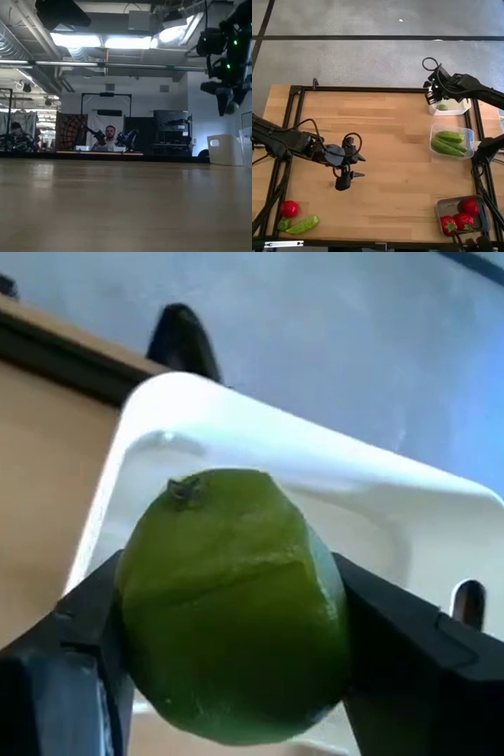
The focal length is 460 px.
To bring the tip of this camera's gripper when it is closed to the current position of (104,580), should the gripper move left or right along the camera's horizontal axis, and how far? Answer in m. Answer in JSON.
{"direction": "left", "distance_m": 0.024}

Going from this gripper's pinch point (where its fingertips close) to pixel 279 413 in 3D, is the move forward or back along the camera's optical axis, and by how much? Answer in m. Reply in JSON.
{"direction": "forward", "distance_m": 0.096}

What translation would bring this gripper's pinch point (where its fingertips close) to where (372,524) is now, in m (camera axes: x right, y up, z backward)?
(0.075, 0.007, -0.172)

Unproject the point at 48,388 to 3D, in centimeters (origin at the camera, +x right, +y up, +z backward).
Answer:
(-11.4, 6.5, -24.2)

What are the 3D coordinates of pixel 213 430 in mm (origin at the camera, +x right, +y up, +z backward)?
(-19, 35, -217)

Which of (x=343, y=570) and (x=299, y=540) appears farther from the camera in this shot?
(x=343, y=570)

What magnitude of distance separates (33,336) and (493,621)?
0.897 ft

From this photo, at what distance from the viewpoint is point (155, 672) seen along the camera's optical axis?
0.244 ft

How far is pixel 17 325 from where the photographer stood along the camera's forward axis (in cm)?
22.6

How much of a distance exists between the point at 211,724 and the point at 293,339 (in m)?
1.181

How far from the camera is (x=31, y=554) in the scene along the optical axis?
22.6 cm

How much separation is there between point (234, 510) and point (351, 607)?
29 millimetres

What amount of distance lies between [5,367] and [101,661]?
0.760 ft

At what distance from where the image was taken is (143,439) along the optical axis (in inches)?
9.32

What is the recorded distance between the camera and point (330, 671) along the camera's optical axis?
79 millimetres

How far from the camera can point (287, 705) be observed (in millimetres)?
78

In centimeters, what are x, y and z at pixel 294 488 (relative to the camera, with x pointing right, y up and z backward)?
(2.4, 0.9, -27.2)

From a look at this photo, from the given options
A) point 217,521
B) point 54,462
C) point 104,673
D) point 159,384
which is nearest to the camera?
point 104,673

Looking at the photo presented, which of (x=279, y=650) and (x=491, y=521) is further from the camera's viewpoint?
(x=491, y=521)

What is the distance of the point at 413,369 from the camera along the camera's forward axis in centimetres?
127.0

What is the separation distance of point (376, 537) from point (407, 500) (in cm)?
3.5

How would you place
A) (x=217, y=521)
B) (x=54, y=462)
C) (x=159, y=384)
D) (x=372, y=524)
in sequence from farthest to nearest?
(x=372, y=524) > (x=54, y=462) > (x=159, y=384) > (x=217, y=521)

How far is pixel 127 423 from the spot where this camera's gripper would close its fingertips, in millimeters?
101

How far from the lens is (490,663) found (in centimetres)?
6.6

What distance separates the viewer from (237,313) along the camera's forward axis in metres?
1.125
